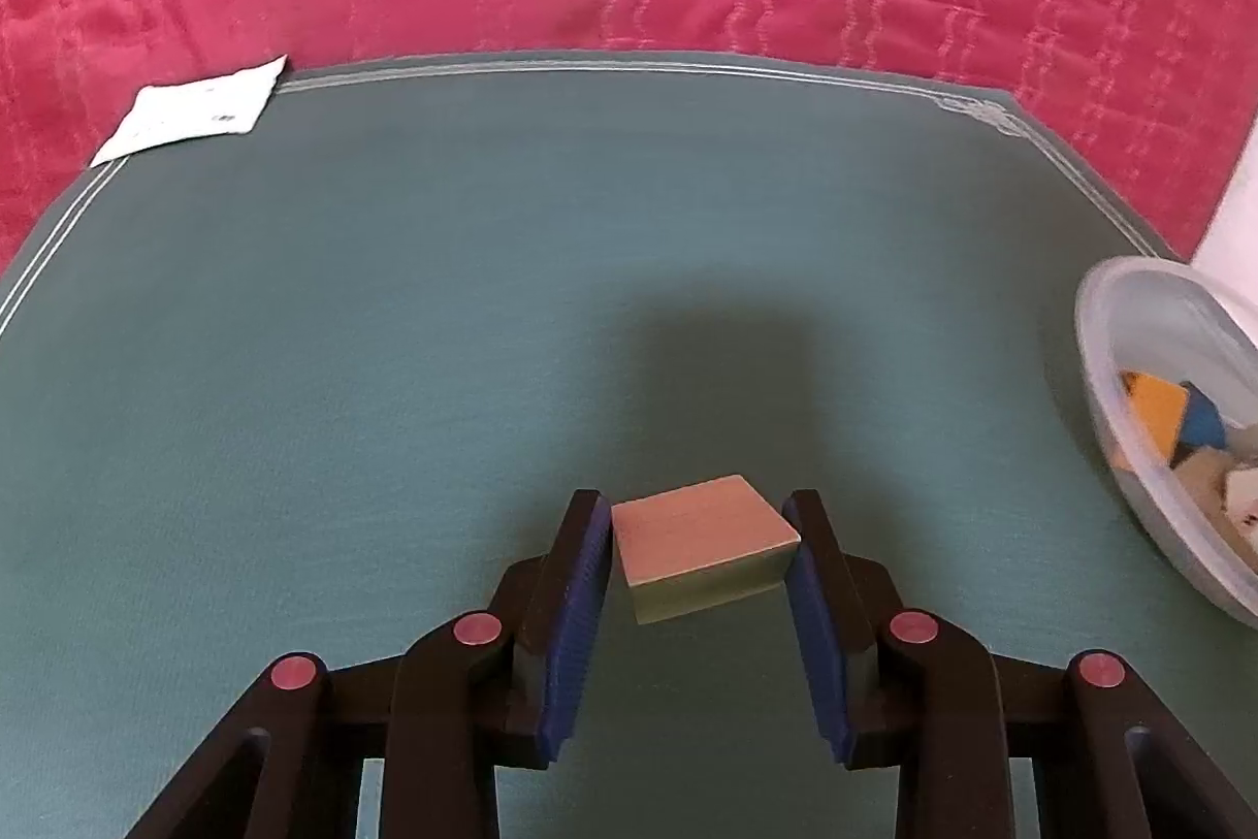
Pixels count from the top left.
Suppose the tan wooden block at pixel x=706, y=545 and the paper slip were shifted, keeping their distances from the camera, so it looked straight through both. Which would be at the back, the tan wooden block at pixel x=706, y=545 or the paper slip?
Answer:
the paper slip
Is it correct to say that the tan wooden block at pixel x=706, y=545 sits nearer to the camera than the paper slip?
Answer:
yes
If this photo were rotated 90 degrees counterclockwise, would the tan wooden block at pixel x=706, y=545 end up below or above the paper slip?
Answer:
above
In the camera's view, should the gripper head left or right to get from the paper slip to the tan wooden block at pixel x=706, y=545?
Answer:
right
